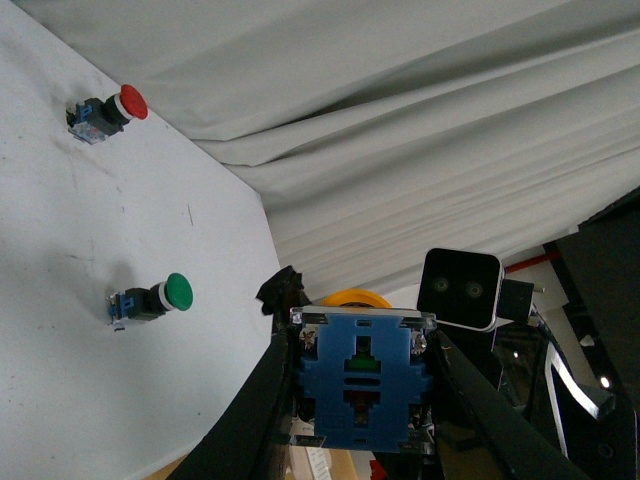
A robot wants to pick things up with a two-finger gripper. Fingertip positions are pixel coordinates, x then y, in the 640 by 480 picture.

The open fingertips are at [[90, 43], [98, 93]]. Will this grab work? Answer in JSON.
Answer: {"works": false, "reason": "finger_hits_object"}

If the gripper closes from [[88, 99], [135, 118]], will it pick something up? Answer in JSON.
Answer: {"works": true}

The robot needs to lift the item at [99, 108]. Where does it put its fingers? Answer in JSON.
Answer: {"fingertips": [[110, 87], [116, 135]]}

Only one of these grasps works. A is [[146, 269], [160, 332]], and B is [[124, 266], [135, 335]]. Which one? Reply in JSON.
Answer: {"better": "A", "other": "misses"}

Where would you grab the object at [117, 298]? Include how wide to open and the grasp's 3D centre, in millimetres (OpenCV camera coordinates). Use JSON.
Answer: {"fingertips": [[147, 271], [168, 328]], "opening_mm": 59, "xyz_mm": [-161, 54, 394]}

